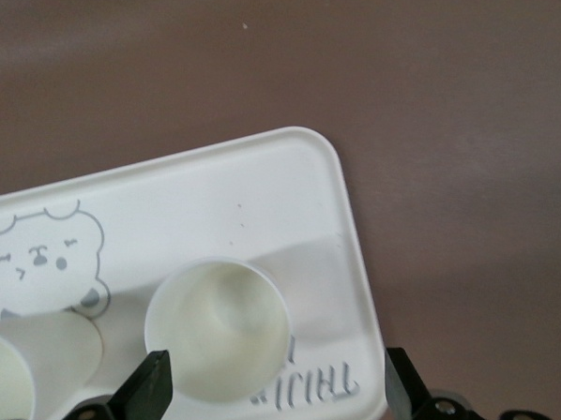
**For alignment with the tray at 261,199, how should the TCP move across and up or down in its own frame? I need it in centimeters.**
You'd move 1.9 centimeters left and 6.5 centimeters up.

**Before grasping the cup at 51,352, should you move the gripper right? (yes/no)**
No

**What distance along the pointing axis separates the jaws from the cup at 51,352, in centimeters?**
4.8 centimeters or so.

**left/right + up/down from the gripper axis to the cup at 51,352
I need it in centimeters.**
Move 13.7 centimeters left and 2.2 centimeters down.

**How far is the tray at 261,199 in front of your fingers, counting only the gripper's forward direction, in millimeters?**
117 millimeters.

